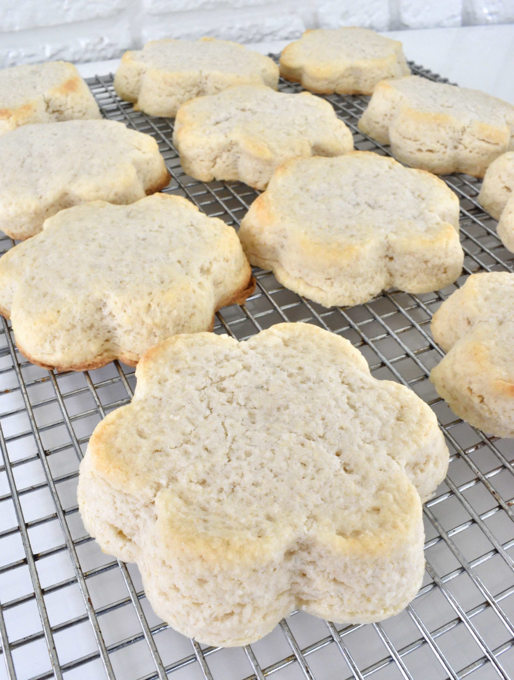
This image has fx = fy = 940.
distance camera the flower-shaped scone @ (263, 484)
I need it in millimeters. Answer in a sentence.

From the lens, the flower-shaped scone @ (263, 484) is about 211 millimeters away.

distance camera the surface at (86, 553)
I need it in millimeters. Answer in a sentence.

From the lens, the surface at (86, 553) is about 224 millimeters away.

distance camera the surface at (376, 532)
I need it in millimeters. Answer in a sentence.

From the lens, the surface at (376, 532) is about 203 millimeters away.

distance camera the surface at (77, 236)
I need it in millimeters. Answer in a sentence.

From the lens, the surface at (77, 236) is about 274 millimeters away.

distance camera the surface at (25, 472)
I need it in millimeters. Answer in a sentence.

From the lens, the surface at (25, 472) is about 241 millimeters away.

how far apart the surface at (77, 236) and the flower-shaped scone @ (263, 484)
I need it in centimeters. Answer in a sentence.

From the surface at (77, 236) to the flower-shaped scone @ (263, 484) it is 10.4 centimeters.

